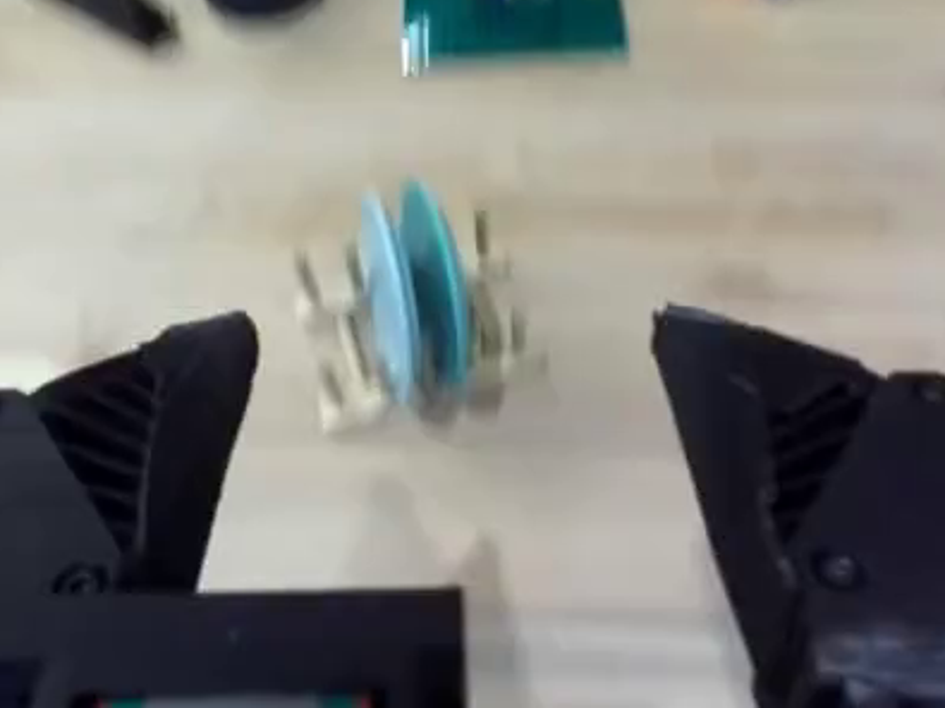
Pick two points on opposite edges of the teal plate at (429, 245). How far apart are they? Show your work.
Actual size ≈ 10.1 cm
Edge pixels: (416, 183), (459, 384)
Size in the image = √((459 − 416)² + (384 − 183)²) = 206 px
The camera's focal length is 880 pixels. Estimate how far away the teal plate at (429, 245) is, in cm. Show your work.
Depth = focal length × actual size / size in the image = 880 × 10.1 / 206 = 43.1 cm
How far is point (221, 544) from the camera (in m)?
0.461
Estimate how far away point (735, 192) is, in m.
0.551
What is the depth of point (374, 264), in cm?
45.2
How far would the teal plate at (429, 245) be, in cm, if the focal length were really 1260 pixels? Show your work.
Depth = focal length × actual size / size in the image = 1260 × 10.1 / 206 = 61.8 cm
